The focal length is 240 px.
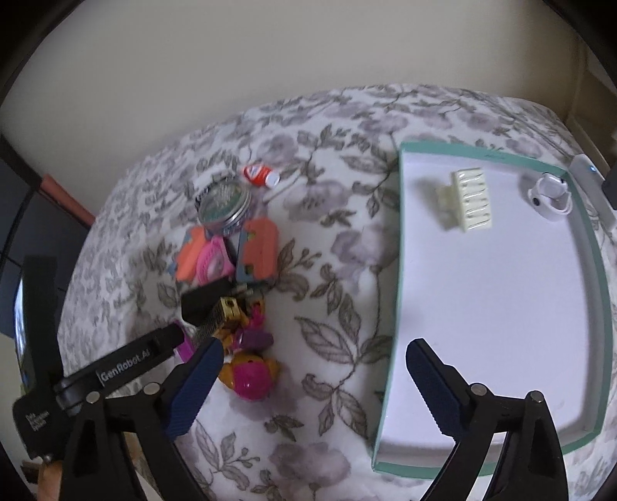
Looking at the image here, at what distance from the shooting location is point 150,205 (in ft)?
1.26

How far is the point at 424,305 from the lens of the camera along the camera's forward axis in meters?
0.17

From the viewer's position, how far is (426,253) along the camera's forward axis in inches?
7.37

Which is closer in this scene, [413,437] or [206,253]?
[413,437]

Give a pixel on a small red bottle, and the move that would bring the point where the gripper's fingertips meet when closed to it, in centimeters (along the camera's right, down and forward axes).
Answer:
(260, 175), offset (-6.5, -15.4, 14.0)

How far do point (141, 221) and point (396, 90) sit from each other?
53.5 centimetres

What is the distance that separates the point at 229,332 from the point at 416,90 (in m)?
0.46

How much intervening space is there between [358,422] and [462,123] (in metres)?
0.38

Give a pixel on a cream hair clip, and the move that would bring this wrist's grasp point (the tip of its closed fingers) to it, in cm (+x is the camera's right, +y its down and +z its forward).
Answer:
[469, 200], offset (12.1, -9.2, 2.2)

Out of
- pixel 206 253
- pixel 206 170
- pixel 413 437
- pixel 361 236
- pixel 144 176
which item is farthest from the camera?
pixel 144 176

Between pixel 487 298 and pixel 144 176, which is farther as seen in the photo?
pixel 144 176

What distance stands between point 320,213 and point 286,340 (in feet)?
0.42

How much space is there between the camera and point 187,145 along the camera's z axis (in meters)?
0.45

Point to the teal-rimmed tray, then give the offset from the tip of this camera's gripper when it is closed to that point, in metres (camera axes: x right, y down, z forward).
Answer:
[427,276], offset (0.093, -0.033, 0.050)

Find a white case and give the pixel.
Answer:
(550, 195)

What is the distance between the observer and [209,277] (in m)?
0.25

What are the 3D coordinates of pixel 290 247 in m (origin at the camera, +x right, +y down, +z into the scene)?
(-0.022, -0.024, 0.234)

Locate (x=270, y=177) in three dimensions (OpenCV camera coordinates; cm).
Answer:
(-5.1, -11.3, 26.8)

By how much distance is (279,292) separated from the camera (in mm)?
218

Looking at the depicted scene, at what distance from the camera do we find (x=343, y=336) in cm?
18.5

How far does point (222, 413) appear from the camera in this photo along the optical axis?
18.3cm
